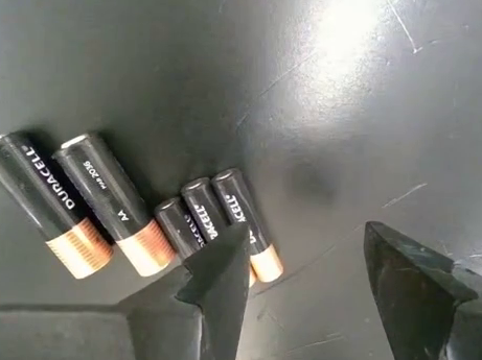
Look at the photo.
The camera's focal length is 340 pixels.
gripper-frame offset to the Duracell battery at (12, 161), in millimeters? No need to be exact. left 88, up 26 and back 1
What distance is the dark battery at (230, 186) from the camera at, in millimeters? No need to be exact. 116
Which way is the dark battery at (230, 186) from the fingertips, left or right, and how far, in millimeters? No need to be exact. left 25
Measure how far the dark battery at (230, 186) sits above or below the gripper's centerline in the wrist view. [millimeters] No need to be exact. up 13
